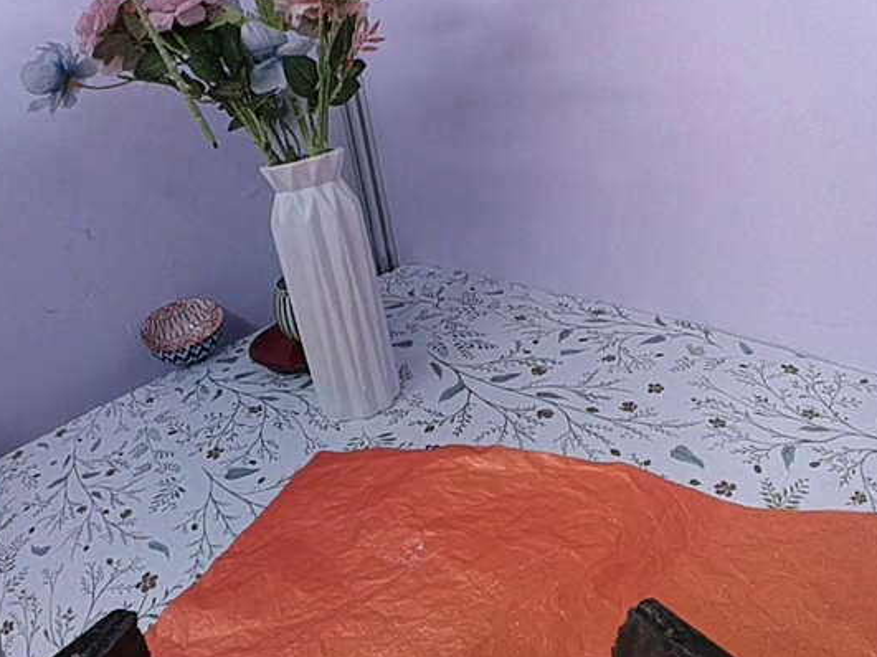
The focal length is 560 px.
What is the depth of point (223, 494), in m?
0.458
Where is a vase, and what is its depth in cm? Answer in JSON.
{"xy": [316, 218], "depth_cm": 43.9}
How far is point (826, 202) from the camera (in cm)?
37.8
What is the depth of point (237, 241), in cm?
78.9
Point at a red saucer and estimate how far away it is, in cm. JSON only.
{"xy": [271, 350], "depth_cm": 66.0}
